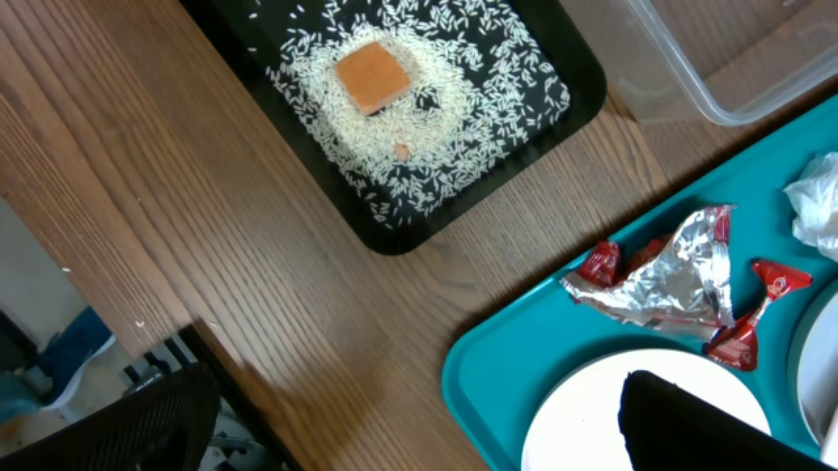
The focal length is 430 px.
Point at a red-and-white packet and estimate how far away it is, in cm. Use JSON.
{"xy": [735, 347], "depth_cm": 30.7}
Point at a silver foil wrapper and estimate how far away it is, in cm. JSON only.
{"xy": [671, 296], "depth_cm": 29.6}
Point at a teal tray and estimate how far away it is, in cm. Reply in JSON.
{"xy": [511, 359], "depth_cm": 33.0}
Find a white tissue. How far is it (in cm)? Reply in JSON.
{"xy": [813, 191], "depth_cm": 28.6}
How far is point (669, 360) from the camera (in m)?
0.319
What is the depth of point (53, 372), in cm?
120.4
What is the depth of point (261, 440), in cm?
32.3
